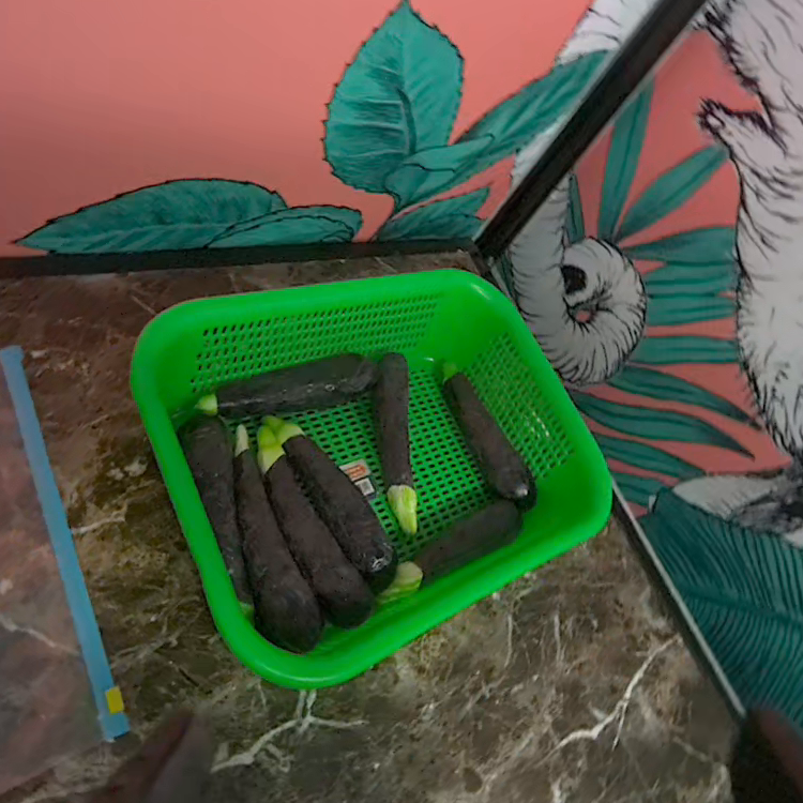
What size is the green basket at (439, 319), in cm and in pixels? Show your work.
Real size ≈ 27.2 cm
Opposite edges: (317, 284), (439, 623)
Size in pixels = √((439 - 317)² + (623 - 284)²) = 360 px
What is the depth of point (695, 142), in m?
0.778
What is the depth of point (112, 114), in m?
0.561
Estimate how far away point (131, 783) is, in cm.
8.0
